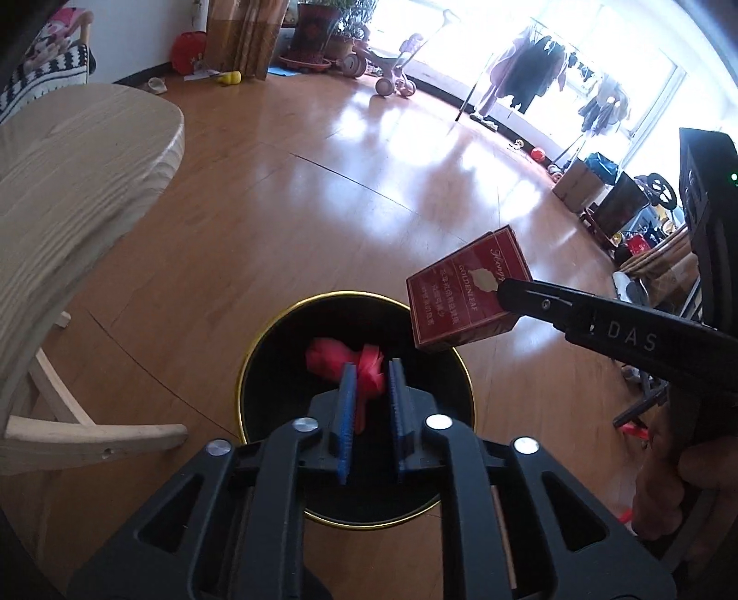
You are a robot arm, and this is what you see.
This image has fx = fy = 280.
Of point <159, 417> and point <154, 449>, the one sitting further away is point <159, 417>.
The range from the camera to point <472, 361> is 65.2 cm.
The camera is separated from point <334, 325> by 34.0 cm.
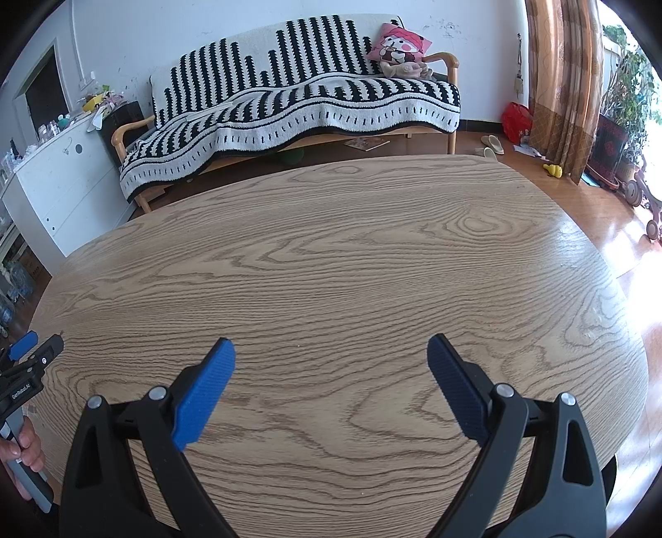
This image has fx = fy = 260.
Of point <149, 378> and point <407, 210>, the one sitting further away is point <407, 210>.
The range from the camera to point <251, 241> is 30.5 cm.
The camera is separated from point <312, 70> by 108.9 cm.
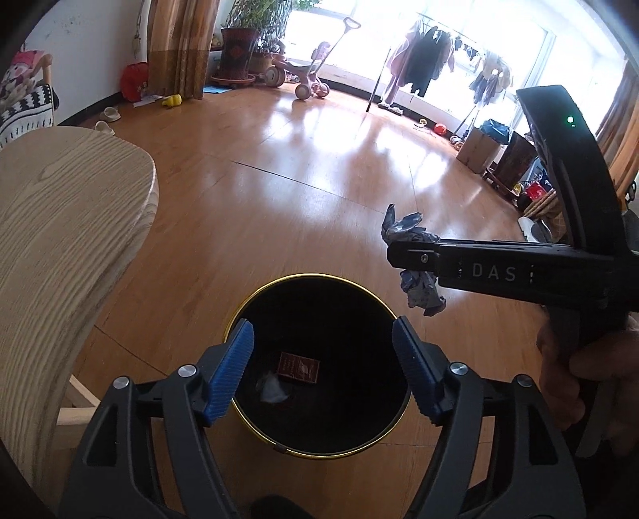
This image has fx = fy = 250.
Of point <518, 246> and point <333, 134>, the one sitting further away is point <333, 134>.
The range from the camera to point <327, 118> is 159.4 cm.
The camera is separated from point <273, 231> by 74.3 cm.
